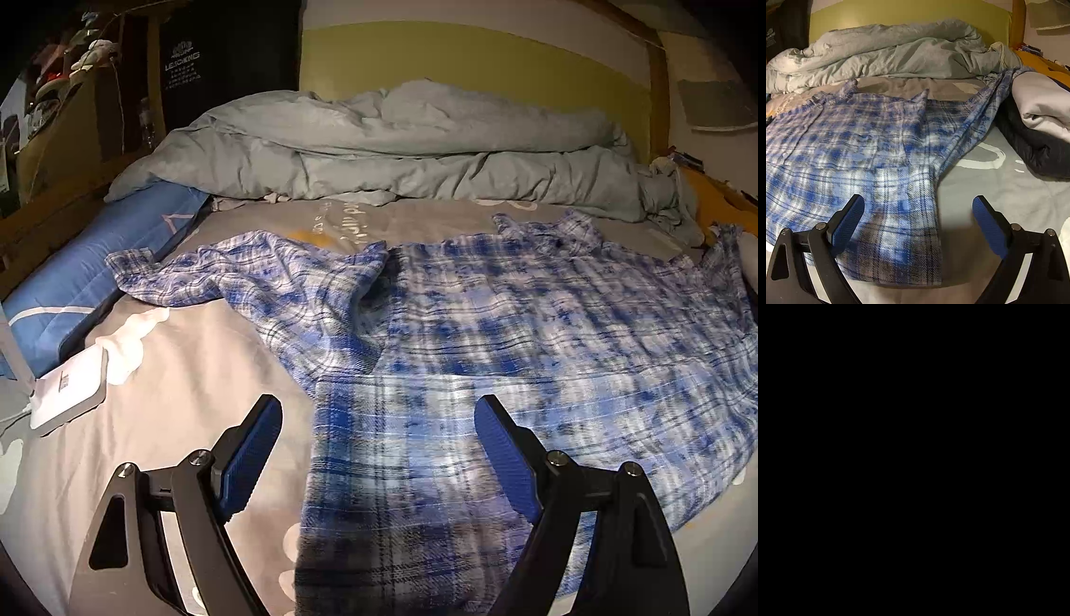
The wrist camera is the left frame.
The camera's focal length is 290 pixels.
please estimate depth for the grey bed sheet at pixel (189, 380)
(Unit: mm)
The grey bed sheet at pixel (189, 380) sits about 199 millimetres away.
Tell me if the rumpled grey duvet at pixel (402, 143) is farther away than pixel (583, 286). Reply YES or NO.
YES
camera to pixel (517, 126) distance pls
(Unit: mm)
The camera is 483 millimetres from pixel (517, 126).
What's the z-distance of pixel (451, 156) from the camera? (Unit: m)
It's 0.528 metres away.
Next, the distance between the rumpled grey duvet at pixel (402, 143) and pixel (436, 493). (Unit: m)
About 0.566 metres.
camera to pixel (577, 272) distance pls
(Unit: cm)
The depth is 31.6 centimetres.
